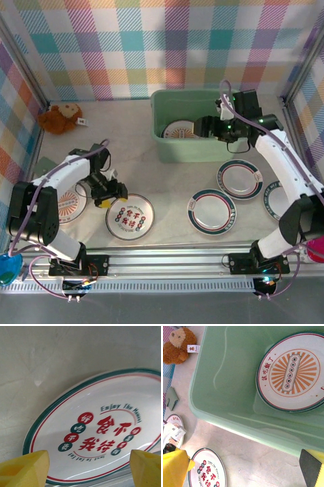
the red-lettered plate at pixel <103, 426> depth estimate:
147 millimetres
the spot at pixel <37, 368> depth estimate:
92 millimetres
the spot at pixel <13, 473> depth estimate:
72 millimetres
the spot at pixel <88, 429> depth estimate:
141 millimetres
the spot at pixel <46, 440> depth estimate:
128 millimetres
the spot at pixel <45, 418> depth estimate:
103 millimetres
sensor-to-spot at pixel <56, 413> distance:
106 millimetres
